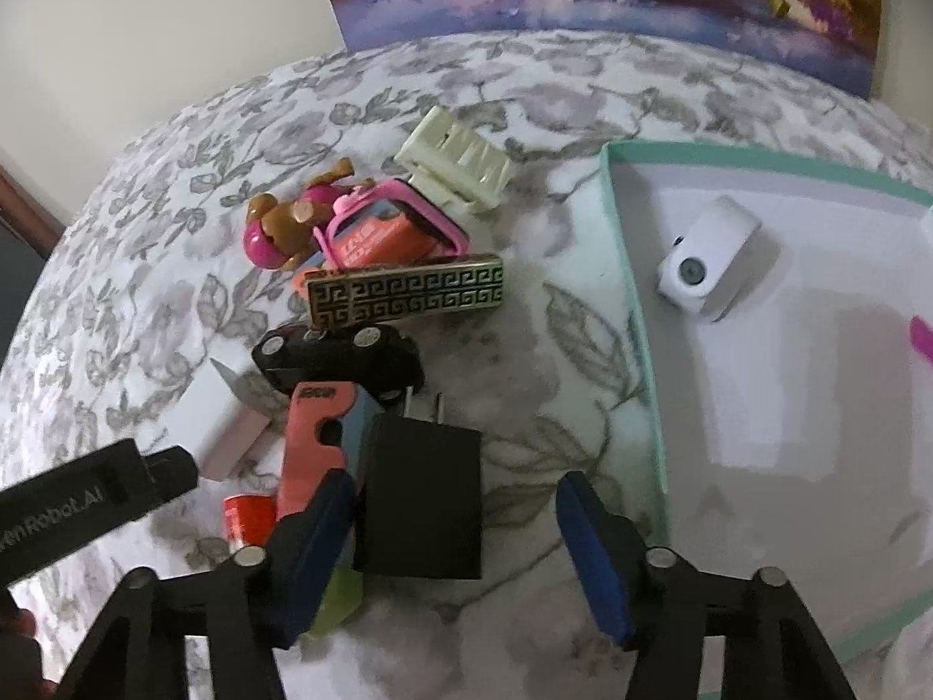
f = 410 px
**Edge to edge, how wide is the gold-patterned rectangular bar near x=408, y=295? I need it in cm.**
1.9 cm.

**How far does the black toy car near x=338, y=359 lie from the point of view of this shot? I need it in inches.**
5.9 in.

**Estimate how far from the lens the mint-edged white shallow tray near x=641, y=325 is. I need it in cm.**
12.7 cm.

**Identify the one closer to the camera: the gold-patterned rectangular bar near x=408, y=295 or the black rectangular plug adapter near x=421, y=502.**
The black rectangular plug adapter.

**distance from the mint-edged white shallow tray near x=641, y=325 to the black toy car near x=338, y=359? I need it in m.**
0.110 m.

